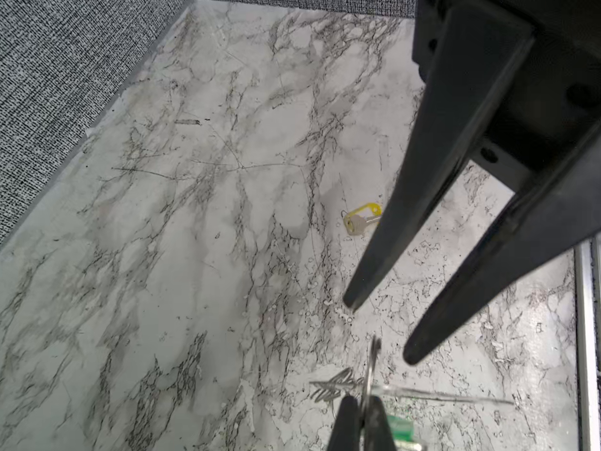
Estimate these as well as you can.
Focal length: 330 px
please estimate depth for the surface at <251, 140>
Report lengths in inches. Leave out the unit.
19.7
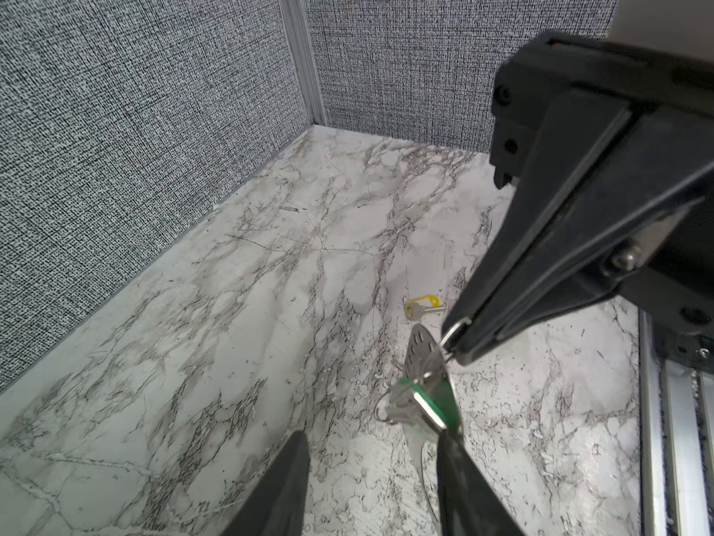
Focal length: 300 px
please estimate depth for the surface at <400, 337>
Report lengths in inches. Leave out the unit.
15.0
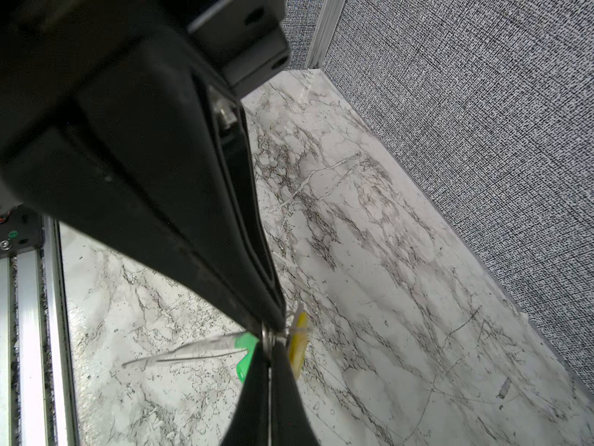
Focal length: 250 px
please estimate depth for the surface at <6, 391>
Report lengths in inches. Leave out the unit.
9.8
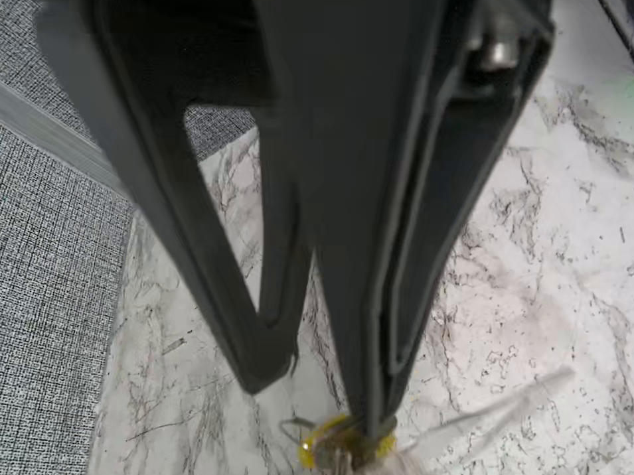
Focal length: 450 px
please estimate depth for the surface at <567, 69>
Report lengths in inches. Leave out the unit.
16.2
